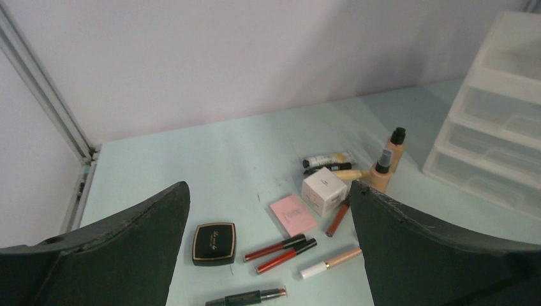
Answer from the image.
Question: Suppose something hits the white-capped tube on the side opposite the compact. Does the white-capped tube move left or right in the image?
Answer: left

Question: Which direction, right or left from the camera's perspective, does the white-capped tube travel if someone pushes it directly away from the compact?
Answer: right

